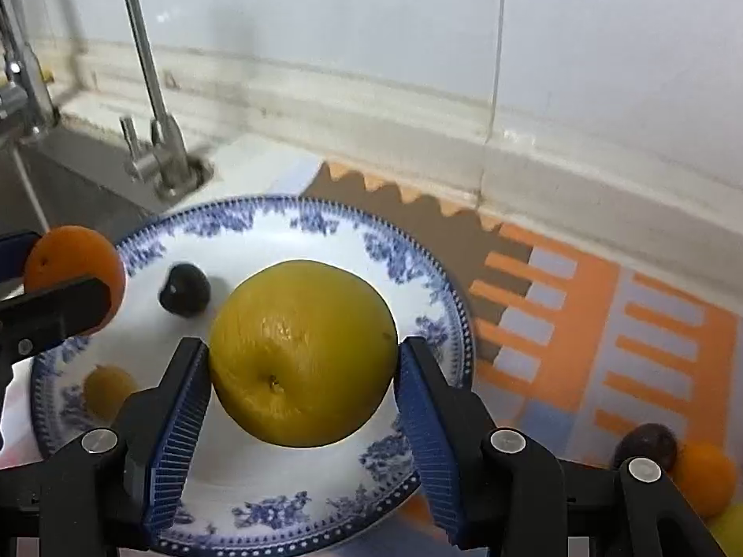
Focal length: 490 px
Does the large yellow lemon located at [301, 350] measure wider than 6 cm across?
no
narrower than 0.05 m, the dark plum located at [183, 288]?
yes
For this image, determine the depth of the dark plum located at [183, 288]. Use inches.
roughly 9.6 in
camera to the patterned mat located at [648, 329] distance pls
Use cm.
roughly 20.9 cm
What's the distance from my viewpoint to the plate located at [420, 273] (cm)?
roughly 25.1 cm
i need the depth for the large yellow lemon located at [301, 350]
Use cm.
roughly 10.0 cm
